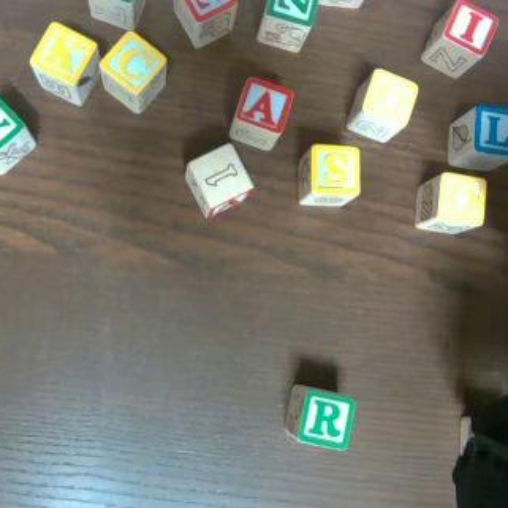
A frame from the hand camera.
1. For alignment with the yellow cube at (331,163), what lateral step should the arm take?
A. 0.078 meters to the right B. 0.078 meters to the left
A
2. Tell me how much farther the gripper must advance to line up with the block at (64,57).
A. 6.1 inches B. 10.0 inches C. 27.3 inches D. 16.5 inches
B
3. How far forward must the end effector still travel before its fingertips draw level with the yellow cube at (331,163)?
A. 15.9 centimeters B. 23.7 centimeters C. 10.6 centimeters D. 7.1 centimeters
B
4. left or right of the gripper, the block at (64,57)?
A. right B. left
B
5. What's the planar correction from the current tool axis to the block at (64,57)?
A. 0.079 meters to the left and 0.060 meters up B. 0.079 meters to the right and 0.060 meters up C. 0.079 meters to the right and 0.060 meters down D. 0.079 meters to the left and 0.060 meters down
A
